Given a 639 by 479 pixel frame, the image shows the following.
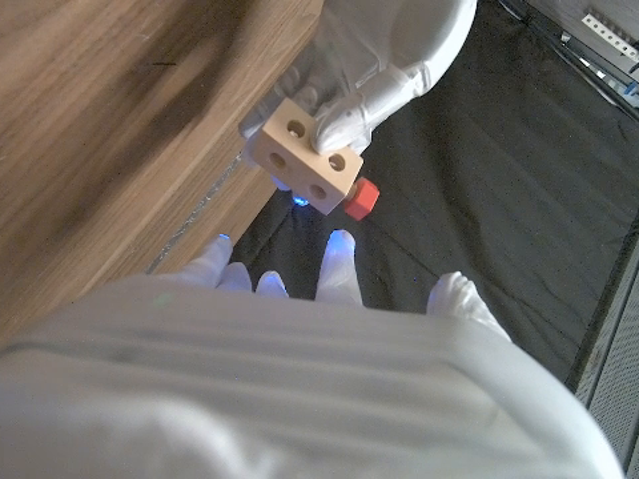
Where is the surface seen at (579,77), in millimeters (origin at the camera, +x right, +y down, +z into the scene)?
(761, -437, 918)

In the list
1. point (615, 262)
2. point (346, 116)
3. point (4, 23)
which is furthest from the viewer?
point (615, 262)

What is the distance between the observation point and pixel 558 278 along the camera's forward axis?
0.77 metres

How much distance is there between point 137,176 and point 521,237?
2.786 feet

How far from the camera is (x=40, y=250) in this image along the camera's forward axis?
20.2 centimetres

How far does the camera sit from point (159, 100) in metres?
0.22

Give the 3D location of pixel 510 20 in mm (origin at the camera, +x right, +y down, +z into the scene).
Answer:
(563, -597, 922)

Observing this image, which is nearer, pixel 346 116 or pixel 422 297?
pixel 346 116

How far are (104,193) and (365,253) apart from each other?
0.55 m

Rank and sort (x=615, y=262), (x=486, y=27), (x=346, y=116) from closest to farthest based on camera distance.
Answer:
(x=346, y=116) → (x=615, y=262) → (x=486, y=27)

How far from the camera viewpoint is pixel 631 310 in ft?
4.45

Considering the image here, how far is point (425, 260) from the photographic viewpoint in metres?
0.72

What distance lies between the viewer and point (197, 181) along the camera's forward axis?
13.52 inches

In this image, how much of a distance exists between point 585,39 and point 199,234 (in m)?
2.31

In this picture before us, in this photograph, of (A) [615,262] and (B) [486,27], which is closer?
(A) [615,262]

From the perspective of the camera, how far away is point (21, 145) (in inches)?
6.11

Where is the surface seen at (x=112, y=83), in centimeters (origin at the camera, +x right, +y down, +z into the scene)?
(-13.0, -9.0, 18.3)

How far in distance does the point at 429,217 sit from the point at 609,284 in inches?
19.56

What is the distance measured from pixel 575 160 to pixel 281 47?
90.5cm

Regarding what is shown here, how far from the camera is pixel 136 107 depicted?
20.9cm

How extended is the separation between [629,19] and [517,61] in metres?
1.31

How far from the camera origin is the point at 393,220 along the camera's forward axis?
72.7 centimetres

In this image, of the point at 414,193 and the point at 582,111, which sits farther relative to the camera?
the point at 582,111
